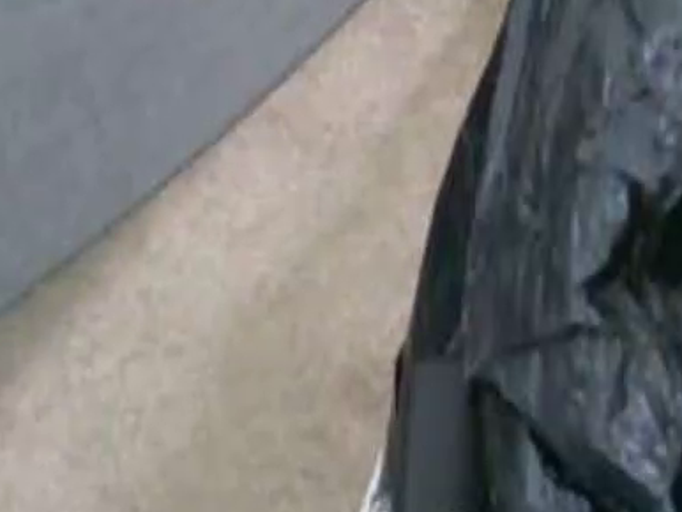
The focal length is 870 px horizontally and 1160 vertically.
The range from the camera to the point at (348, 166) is 68.4 centimeters.
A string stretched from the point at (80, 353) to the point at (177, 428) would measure 8.0 centimeters.
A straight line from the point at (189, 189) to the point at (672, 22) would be 57.8 centimeters long.
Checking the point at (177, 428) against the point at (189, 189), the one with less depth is the point at (177, 428).
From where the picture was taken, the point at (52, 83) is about 55.3 centimeters away.
